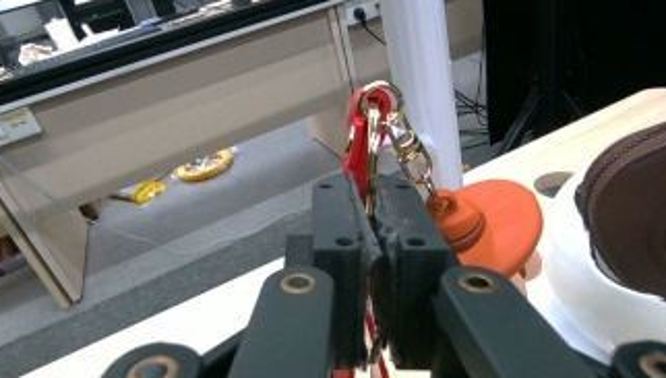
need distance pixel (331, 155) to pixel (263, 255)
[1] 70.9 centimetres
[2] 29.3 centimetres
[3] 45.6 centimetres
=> [1]
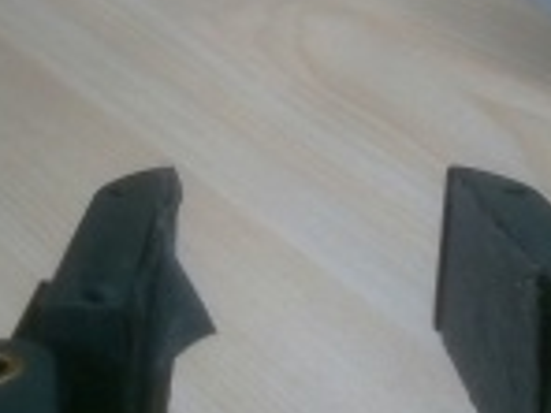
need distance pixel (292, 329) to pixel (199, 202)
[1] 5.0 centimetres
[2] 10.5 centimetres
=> [1]
